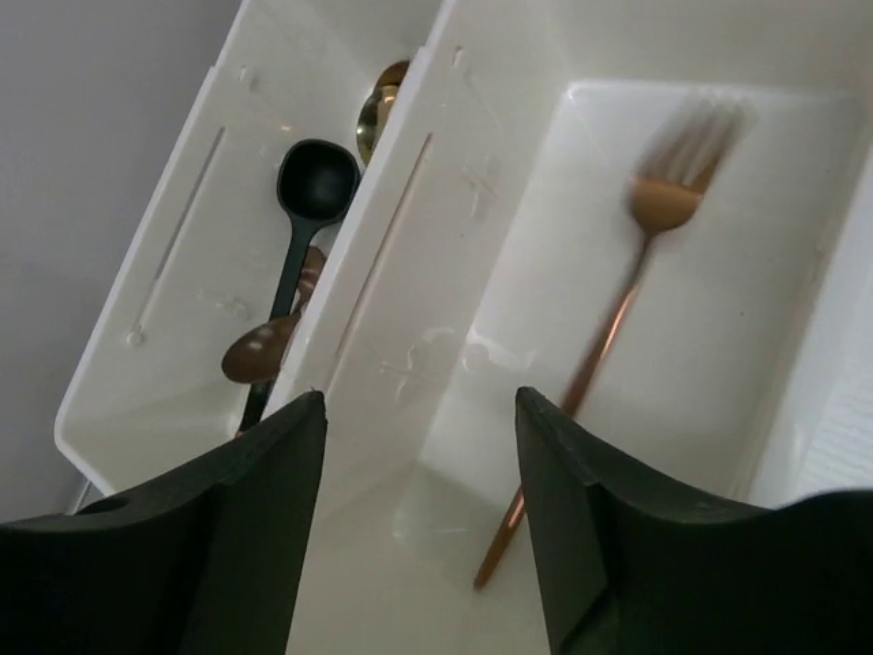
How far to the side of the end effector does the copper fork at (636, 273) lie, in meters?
0.086 m right, roughly.

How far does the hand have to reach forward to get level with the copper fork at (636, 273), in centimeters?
About 7.8 cm.

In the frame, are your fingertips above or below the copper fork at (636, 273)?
In the frame, the fingertips are below the copper fork at (636, 273).

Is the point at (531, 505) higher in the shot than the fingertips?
No.

